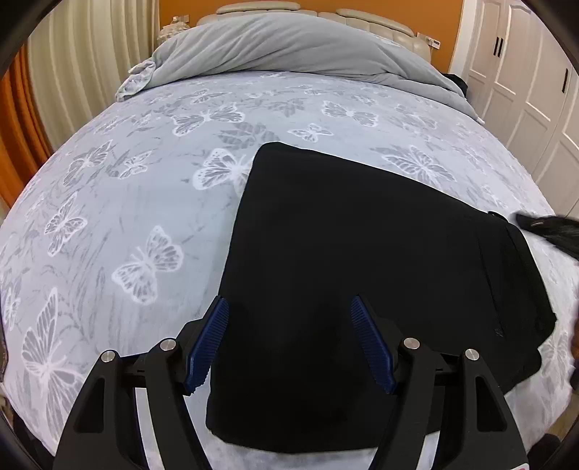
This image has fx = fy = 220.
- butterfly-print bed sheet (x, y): x=126, y=199
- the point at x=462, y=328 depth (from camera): 5.3in
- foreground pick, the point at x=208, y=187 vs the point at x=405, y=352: The point at x=405, y=352
